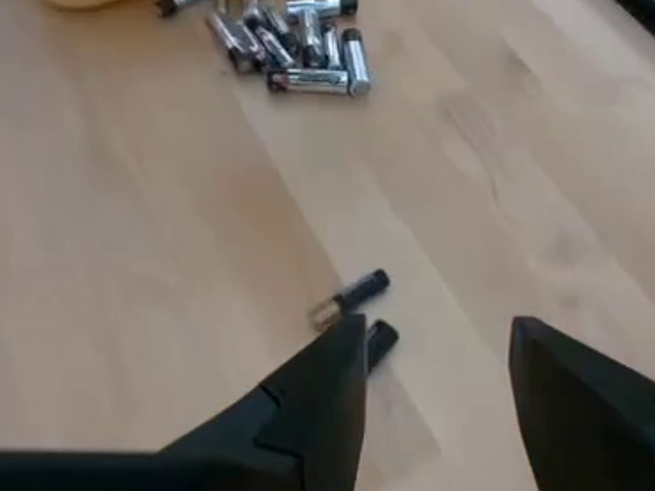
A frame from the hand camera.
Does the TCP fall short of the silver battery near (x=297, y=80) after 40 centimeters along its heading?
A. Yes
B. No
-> B. No
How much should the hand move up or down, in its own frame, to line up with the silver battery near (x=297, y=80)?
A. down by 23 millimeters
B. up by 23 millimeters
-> B. up by 23 millimeters
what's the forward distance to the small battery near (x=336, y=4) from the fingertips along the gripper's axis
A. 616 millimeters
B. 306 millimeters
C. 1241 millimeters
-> B. 306 millimeters
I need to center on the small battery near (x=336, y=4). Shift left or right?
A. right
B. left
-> B. left
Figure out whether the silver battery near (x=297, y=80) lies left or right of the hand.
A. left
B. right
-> A. left
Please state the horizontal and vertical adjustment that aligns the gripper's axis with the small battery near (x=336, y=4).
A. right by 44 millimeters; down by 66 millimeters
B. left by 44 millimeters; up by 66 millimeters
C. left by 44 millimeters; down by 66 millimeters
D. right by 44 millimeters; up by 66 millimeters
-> B. left by 44 millimeters; up by 66 millimeters
